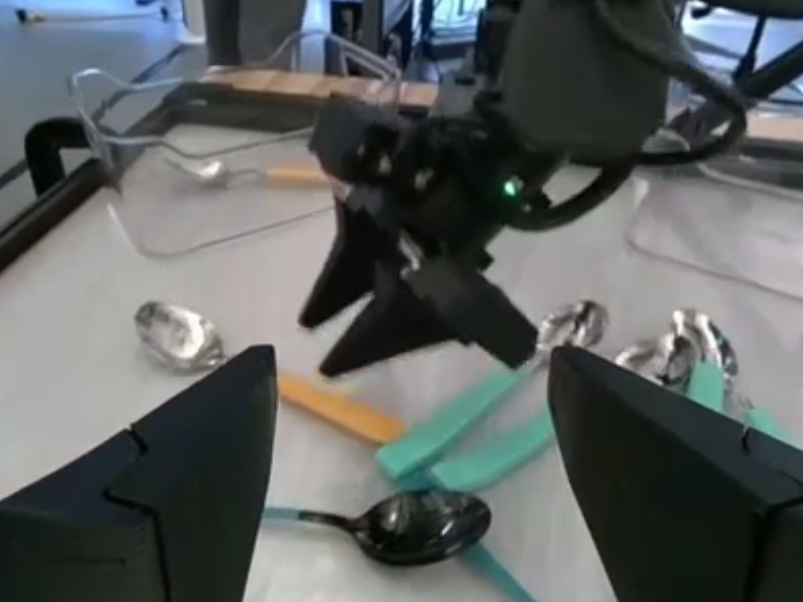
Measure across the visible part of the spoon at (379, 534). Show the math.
Real size: about 2.6 cm
Edge pixels: (376, 505), (384, 564)
Apparent size = sqrt((384 - 376)^2 + (564 - 505)^2) = 60 px
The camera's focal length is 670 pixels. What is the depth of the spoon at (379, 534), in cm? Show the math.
Distance from the camera = focal length * real size / apparent size = 670 * 2.6 / 60 = 29.0 cm
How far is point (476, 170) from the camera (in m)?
0.302
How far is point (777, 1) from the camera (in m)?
1.968
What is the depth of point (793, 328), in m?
0.444
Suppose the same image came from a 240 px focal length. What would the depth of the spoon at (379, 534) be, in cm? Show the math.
Distance from the camera = focal length * real size / apparent size = 240 * 2.6 / 60 = 10.4 cm
